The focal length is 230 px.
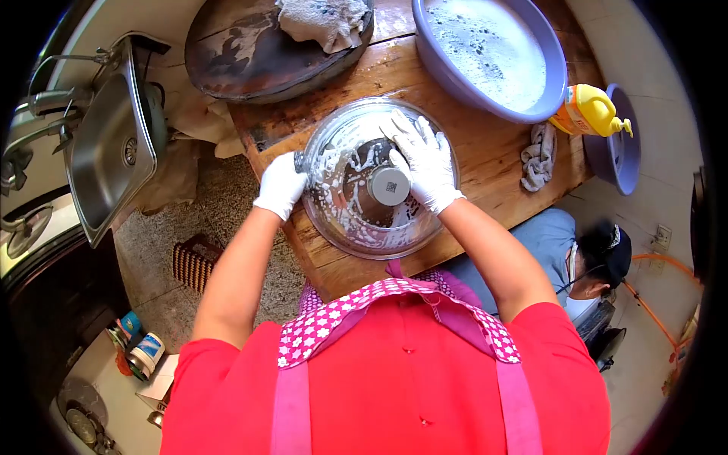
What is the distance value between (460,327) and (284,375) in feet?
0.487

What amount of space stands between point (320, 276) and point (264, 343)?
33.6cm

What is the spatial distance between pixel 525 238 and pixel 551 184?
0.580 feet

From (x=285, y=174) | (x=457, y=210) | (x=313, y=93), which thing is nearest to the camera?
(x=457, y=210)

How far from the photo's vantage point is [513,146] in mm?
434

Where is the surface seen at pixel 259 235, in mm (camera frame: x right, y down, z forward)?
(-134, 14, 310)

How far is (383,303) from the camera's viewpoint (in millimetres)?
223

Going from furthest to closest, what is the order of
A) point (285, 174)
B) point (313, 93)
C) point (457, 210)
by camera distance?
point (313, 93) > point (285, 174) > point (457, 210)

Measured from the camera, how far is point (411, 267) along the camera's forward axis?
0.514m

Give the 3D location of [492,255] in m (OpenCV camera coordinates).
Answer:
(0.183, 0.040, 0.269)

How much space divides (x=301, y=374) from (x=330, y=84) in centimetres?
46.8

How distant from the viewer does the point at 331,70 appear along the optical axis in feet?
1.133

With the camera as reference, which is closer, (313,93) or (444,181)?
(444,181)

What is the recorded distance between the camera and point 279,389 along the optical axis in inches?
5.27

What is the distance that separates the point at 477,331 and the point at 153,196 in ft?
3.549

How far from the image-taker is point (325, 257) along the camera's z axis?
504 millimetres

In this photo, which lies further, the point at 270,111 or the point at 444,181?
the point at 270,111

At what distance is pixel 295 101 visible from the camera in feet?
1.348

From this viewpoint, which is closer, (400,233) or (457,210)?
(457,210)

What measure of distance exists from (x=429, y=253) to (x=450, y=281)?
16.8 cm

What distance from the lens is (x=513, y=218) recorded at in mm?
486

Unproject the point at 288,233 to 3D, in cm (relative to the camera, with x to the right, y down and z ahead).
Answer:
(-14.1, 1.7, 49.0)

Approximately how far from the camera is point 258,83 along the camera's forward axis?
0.335 m
